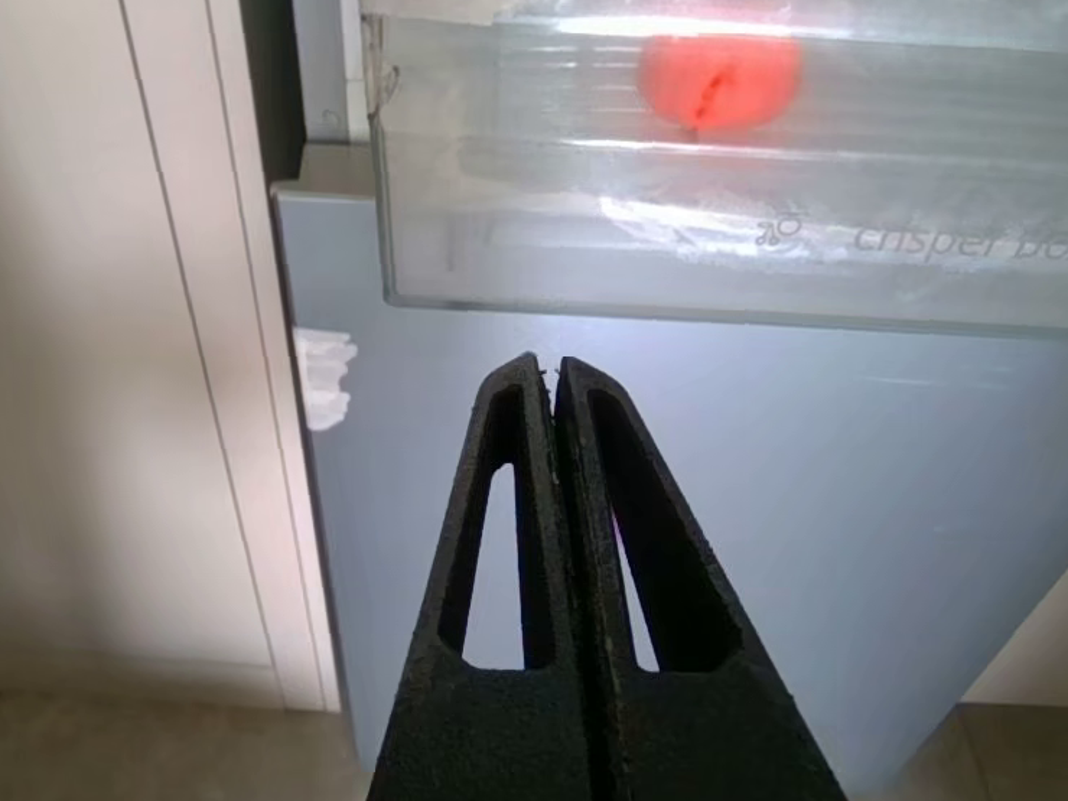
The tangerine is approximately 3.4 centimetres in width.
Along the camera's viewing axis, the tangerine is 31.7 centimetres out.
